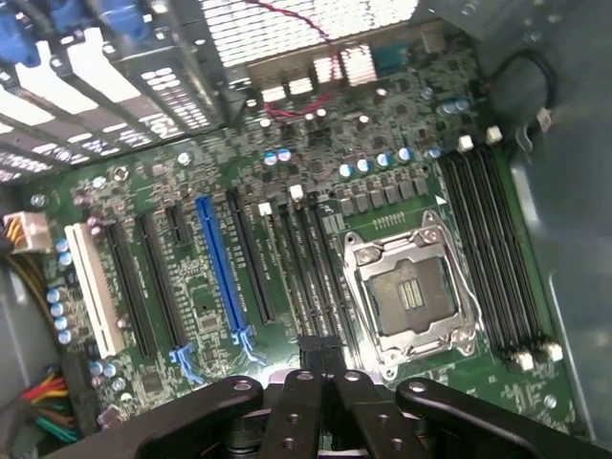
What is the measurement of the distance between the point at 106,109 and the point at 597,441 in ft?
1.192

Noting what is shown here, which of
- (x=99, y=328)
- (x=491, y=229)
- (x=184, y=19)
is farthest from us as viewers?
(x=491, y=229)

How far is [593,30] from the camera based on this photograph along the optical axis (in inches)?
6.67

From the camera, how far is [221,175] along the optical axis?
254 mm

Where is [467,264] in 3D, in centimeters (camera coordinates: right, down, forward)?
(11.2, 2.1, 25.9)

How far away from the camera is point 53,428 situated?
0.702ft

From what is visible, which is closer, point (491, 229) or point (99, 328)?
point (99, 328)

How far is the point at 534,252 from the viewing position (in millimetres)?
260

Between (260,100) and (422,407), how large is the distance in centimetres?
21.3

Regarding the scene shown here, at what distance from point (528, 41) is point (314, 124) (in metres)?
0.133

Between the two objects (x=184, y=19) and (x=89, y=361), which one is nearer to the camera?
(x=184, y=19)

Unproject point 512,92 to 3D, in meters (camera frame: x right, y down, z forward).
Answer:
(0.132, -0.090, 0.237)

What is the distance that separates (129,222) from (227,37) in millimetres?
136

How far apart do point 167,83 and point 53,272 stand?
6.30 inches

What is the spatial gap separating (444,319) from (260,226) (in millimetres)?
139

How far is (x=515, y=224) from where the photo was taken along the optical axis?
0.852ft

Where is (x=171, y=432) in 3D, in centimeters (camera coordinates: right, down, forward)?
(-2.8, 4.2, 7.9)

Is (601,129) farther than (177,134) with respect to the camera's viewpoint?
No

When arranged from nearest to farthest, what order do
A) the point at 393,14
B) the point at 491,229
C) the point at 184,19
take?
the point at 184,19
the point at 393,14
the point at 491,229

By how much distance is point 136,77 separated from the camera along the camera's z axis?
15.9cm

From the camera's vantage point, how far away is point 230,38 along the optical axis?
0.616 feet

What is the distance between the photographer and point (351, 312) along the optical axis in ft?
0.835

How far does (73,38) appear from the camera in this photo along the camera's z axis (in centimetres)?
14.2
